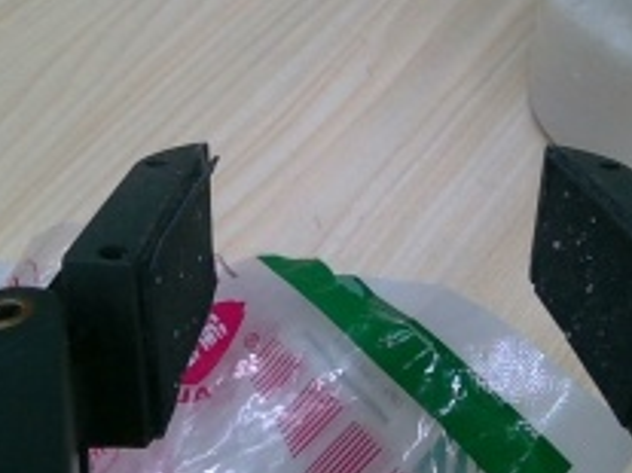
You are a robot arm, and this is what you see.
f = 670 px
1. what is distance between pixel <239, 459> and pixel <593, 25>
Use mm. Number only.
125
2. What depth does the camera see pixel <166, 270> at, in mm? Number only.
82
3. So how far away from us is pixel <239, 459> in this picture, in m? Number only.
0.128
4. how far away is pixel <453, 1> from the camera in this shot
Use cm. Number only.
24.1
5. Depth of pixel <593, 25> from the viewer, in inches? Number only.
6.0
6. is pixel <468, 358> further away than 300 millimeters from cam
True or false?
false
